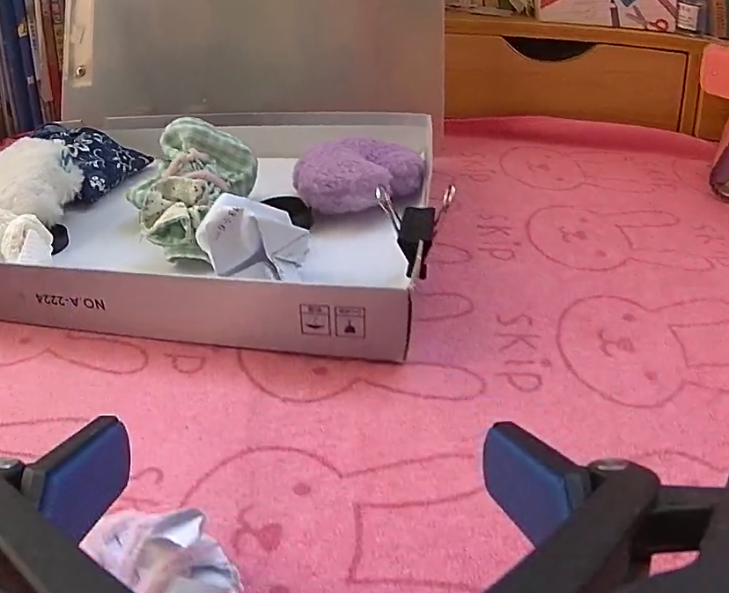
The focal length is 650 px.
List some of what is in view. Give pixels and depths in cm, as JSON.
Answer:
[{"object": "crumpled paper ball", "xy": [166, 559], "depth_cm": 16.6}]

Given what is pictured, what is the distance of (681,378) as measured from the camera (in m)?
0.257

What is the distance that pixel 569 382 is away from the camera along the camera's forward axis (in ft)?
0.848

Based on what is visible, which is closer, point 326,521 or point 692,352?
point 326,521

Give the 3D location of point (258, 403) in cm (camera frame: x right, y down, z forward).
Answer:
(-4.1, 4.1, 24.9)

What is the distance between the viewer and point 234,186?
36.5 centimetres

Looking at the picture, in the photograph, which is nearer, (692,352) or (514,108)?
(692,352)

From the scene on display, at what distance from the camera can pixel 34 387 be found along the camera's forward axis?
252 mm

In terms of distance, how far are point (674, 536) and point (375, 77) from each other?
17.06 inches

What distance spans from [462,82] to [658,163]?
0.167 meters

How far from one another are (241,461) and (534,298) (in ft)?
0.537

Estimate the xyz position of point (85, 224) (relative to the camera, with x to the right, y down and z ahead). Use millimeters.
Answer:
(-171, -44, 377)

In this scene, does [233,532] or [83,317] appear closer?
[233,532]

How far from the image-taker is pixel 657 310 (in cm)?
30.0

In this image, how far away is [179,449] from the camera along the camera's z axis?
0.227m

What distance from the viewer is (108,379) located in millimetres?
259

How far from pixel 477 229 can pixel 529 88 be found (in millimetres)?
187

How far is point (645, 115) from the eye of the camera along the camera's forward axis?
19.27 inches
